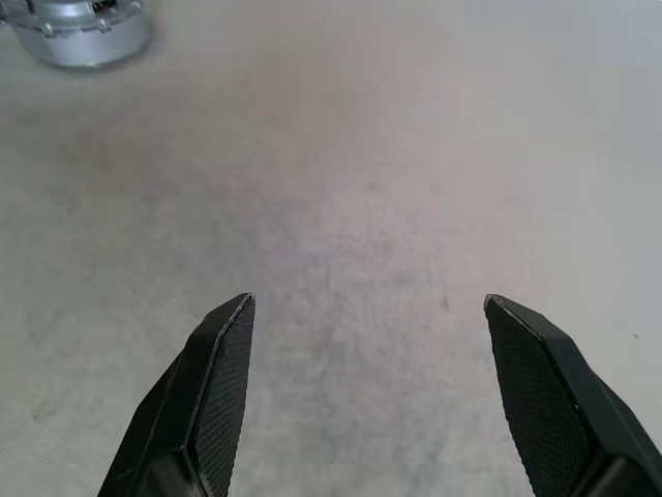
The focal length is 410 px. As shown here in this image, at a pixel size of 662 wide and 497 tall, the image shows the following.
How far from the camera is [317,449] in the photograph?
6.00 inches

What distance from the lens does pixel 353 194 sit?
24.0 cm

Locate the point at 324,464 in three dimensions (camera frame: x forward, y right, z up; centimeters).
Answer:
(14.9, -0.1, -7.9)

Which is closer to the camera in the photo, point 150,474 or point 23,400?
point 150,474

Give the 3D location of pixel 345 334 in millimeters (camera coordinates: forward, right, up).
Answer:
(183, 9, -39)

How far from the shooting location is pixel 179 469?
0.06 metres

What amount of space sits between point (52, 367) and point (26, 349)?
16 millimetres

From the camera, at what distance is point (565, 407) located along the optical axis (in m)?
0.07

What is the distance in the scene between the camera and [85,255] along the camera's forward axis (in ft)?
0.66

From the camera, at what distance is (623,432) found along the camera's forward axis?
2.47 inches

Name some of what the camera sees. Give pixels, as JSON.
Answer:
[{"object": "motor housing", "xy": [78, 29]}]

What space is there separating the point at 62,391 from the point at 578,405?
0.574ft

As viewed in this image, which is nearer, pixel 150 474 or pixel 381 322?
pixel 150 474

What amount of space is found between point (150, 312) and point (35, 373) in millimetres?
48

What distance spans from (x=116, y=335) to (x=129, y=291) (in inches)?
0.90

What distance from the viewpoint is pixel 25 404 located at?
0.515 ft

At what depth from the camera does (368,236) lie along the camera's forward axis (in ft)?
0.72

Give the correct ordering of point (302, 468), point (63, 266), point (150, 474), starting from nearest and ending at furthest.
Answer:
point (150, 474) → point (302, 468) → point (63, 266)
